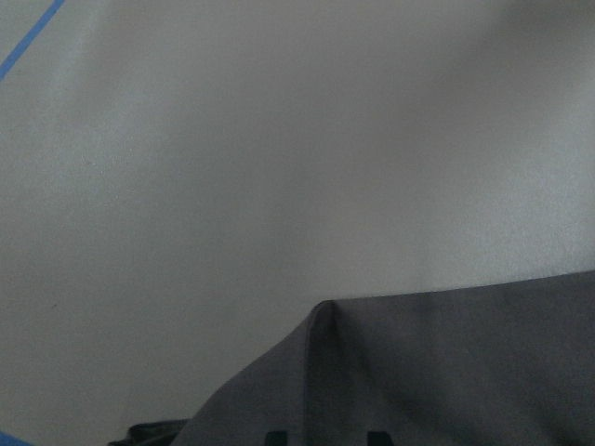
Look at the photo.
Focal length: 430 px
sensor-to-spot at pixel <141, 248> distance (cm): 23.9
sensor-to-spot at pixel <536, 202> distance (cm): 23.3
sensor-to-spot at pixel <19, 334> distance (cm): 22.2
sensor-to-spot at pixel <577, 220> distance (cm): 22.6
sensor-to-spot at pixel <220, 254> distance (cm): 23.4
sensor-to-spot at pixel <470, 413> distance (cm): 18.9
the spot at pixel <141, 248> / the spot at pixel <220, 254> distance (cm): 4.5
